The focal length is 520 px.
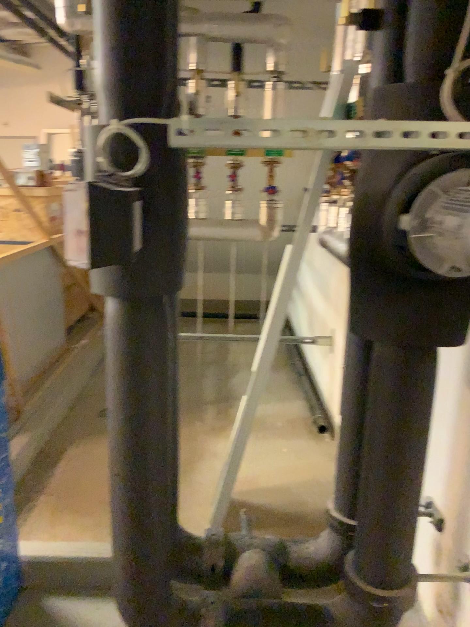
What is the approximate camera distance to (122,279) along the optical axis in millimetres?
1024

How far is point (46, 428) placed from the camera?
306cm

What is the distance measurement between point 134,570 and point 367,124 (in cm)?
119

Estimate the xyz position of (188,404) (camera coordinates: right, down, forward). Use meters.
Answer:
(-0.31, 0.67, 3.59)

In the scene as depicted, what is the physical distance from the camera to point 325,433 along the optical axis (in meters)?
3.26

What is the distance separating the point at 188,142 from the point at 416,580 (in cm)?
147

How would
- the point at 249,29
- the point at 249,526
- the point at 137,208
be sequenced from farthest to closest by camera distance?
the point at 249,29 → the point at 249,526 → the point at 137,208

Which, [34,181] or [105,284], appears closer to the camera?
[105,284]

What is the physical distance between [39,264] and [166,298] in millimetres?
3274

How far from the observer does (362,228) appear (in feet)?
3.54

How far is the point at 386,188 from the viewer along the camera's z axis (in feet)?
3.40

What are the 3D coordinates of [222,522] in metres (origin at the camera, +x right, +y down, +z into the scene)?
(-0.05, 0.95, 2.29)

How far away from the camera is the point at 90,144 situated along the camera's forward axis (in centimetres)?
104

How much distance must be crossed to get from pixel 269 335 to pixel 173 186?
3.66 ft

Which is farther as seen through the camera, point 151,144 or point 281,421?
point 281,421

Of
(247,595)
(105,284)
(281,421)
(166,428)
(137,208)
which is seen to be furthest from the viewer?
(281,421)

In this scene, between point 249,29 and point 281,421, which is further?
point 281,421

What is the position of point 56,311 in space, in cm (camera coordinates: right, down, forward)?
(-156, 4, 457)

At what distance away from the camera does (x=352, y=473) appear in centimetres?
154

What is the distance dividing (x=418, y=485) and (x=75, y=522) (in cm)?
151

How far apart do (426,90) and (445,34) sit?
4.4 inches

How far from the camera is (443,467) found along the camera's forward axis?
1.63 metres

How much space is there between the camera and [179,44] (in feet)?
8.33
